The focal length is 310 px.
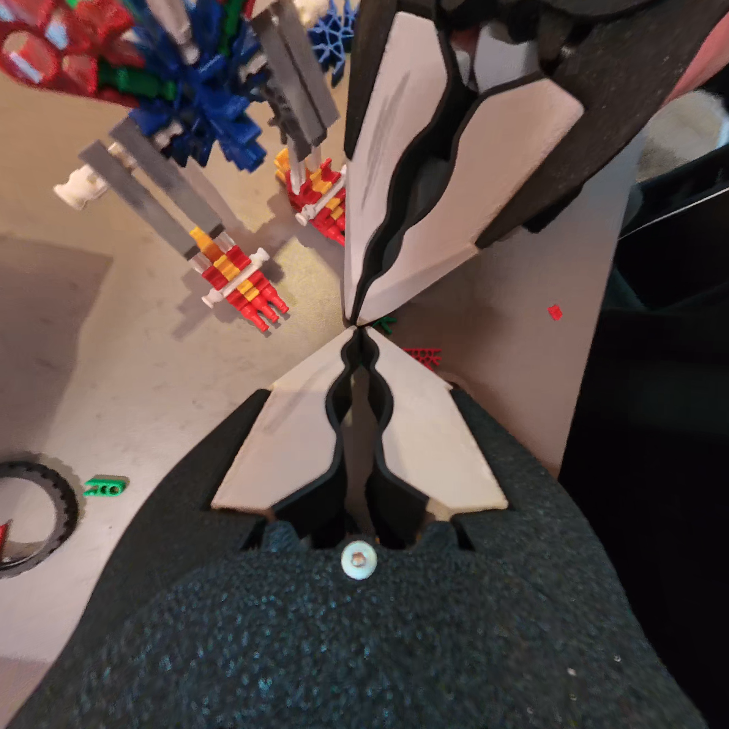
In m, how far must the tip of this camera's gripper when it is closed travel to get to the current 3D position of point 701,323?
0.208

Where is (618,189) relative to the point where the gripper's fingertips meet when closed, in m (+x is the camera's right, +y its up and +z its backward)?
(0.158, 0.094, -0.039)

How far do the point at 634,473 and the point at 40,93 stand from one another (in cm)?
34.8

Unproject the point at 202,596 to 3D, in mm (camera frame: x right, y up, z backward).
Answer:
(-25, -36, -47)

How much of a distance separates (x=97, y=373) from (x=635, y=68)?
20.5cm

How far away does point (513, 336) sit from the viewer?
180 mm

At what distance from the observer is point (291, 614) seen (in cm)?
4.5

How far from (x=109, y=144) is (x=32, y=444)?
0.133 meters

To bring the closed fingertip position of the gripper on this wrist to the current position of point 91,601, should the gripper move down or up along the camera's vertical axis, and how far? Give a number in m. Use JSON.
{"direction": "down", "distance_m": 0.055}

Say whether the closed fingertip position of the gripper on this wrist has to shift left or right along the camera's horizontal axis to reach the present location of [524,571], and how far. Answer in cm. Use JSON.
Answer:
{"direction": "right", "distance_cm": 2.8}

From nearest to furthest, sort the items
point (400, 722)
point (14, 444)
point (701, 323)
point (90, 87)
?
point (400, 722) < point (90, 87) < point (14, 444) < point (701, 323)

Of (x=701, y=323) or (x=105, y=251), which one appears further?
(x=701, y=323)

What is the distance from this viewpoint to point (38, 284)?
0.422 ft

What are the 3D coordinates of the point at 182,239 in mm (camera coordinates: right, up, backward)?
(-52, 36, -88)

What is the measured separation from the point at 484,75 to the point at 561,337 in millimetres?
141

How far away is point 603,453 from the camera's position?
7.67 inches

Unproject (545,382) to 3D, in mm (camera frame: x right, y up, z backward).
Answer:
(110, -11, -186)

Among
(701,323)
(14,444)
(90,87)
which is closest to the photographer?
(90,87)

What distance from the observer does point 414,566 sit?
50mm

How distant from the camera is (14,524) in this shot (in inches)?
5.09

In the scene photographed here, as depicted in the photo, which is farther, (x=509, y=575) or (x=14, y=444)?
(x=14, y=444)

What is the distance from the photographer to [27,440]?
13.0 cm

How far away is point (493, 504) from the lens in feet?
0.209

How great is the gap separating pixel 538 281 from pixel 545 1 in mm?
130

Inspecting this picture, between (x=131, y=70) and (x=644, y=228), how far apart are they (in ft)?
2.818

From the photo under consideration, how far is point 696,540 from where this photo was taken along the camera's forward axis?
0.156 m

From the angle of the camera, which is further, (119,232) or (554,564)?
(119,232)
